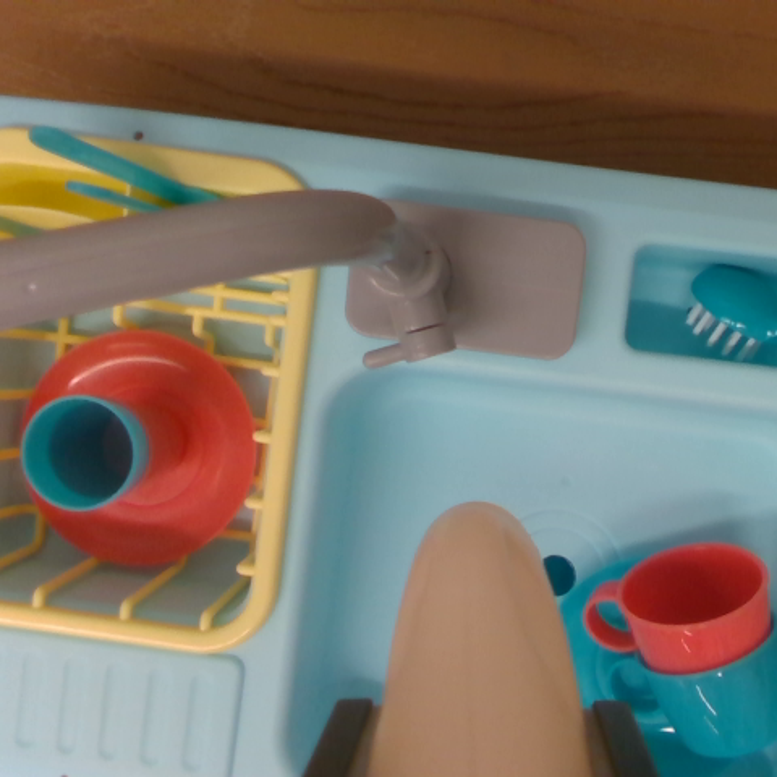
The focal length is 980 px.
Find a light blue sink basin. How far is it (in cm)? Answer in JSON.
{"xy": [447, 454], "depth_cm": 43.2}
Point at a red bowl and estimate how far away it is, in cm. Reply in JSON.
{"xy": [180, 437], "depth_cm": 41.6}
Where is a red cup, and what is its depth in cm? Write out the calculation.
Pixel: (698, 602)
Edges: (585, 608), (769, 608)
Size in the image = 769 − 585 = 184 px
Physical size ≈ 7.7 cm
Distance = focal length × physical size / size in the image = 980 × 7.7 / 184 = 41.0 cm
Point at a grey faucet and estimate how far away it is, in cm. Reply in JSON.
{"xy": [402, 288], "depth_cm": 31.0}
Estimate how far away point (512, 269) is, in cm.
35.2
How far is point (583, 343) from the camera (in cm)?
36.5
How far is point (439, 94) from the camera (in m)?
0.465
